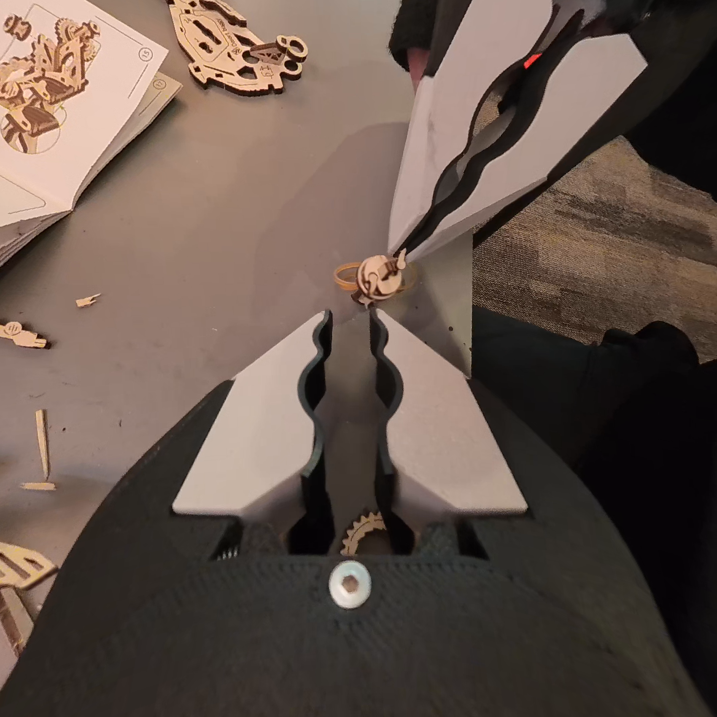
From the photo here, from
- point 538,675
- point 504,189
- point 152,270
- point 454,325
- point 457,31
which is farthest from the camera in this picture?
point 454,325

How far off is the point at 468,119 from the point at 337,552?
18.3cm

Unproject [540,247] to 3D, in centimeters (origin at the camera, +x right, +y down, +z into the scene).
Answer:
(61.6, -37.9, 114.9)

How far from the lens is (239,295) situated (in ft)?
0.544

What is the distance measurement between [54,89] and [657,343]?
1.376ft

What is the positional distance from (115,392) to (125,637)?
125 mm

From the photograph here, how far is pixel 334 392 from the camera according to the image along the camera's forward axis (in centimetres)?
17.0

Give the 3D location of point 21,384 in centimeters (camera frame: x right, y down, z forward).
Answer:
(-13.6, 1.0, 13.5)

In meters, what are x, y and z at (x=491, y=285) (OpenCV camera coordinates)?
(0.413, -0.231, 1.060)

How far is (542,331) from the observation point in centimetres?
30.1

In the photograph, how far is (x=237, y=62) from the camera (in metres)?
0.185

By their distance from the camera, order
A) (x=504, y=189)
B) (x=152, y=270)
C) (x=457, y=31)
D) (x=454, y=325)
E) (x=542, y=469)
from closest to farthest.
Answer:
(x=542, y=469) < (x=457, y=31) < (x=504, y=189) < (x=152, y=270) < (x=454, y=325)

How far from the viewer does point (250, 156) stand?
0.181 m

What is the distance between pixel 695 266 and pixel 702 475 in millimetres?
1741

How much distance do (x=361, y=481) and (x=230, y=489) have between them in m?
0.107

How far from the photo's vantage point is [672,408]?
19.3 cm

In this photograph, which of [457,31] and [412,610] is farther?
[457,31]

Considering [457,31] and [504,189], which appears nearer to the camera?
[457,31]

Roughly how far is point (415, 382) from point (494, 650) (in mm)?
58

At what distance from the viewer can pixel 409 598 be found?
49mm

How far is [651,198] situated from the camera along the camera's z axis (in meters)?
1.372

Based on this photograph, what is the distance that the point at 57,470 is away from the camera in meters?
0.133

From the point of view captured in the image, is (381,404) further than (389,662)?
Yes
